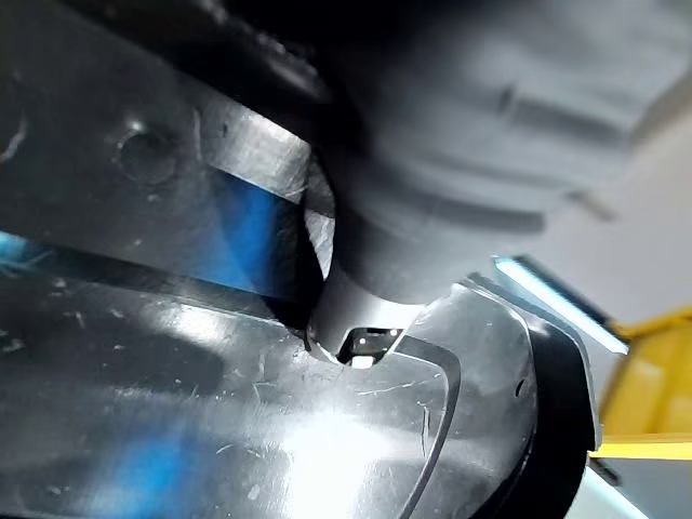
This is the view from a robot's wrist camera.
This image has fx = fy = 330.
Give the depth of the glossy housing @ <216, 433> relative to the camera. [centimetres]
9.6
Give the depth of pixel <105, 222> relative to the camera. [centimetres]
7.7
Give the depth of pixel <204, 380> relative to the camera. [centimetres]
9.3
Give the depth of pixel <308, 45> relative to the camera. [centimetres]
6.8
